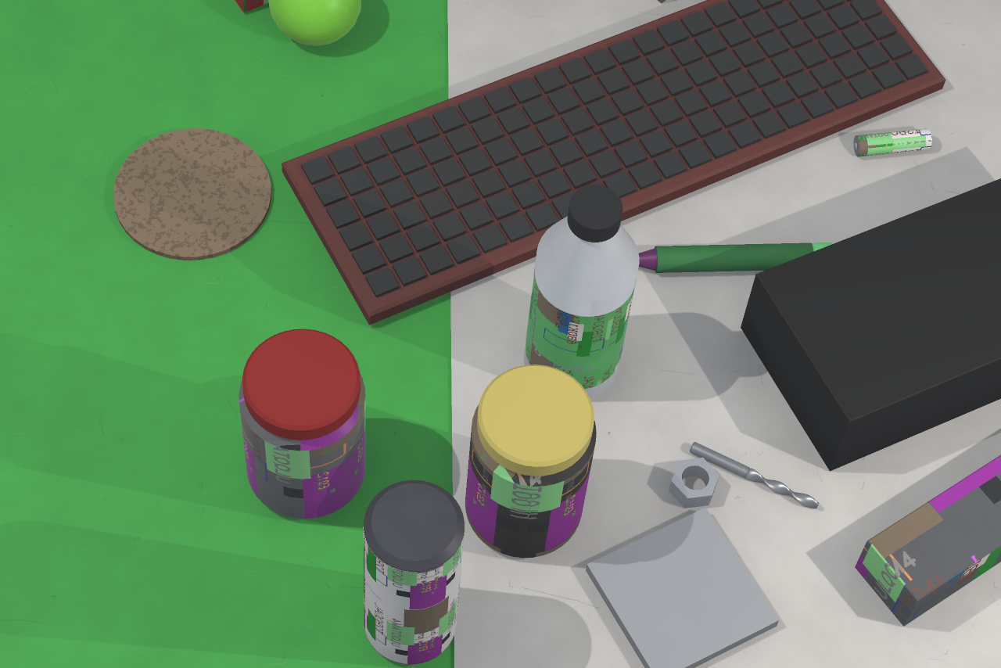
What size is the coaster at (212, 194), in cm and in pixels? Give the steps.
Physical size ≈ 10.1 cm
Edges: (113, 194), (270, 194)
Size in pixels = 270 − 113 = 157 px
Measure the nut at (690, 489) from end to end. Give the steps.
Physical size ≈ 3.3 cm
Edges: (684, 507), (703, 458)
Size in pixels = √((703 − 684)² + (507 − 458)²) = 53 px
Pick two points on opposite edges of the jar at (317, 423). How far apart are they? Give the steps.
Physical size ≈ 6.9 cm
Edges: (241, 425), (365, 422)
Size in pixels = √((365 − 241)² + (425 − 422)²) = 124 px
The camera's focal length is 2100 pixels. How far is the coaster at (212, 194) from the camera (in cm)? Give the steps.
Distance from the camera = focal length × physical size / size in pixels = 2100 × 10.1 / 157 = 135.1 cm
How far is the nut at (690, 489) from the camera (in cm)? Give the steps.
Distance from the camera = focal length × physical size / size in pixels = 2100 × 3.3 / 53 = 130.8 cm
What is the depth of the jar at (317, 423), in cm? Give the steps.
Distance from the camera = focal length × physical size / size in pixels = 2100 × 6.9 / 124 = 116.9 cm
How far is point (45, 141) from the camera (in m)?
1.377
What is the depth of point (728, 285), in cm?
134.4
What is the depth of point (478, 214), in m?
1.342
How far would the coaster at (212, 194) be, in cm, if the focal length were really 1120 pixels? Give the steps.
Distance from the camera = focal length × physical size / size in pixels = 1120 × 10.1 / 157 = 72.1 cm
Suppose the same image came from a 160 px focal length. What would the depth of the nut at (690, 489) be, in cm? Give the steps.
Distance from the camera = focal length × physical size / size in pixels = 160 × 3.3 / 53 = 10.0 cm
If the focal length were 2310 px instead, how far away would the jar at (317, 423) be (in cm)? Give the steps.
Distance from the camera = focal length × physical size / size in pixels = 2310 × 6.9 / 124 = 128.5 cm
